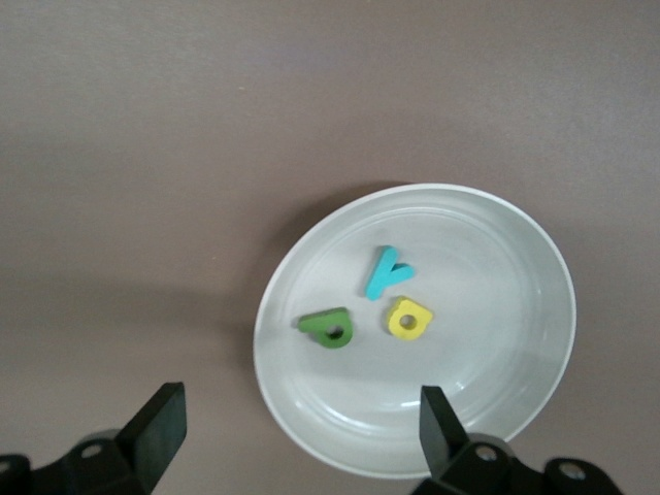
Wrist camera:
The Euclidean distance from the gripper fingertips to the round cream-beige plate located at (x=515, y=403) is 17.8 cm.
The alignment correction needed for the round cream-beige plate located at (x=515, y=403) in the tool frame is 13.6 cm right and 5.8 cm down.
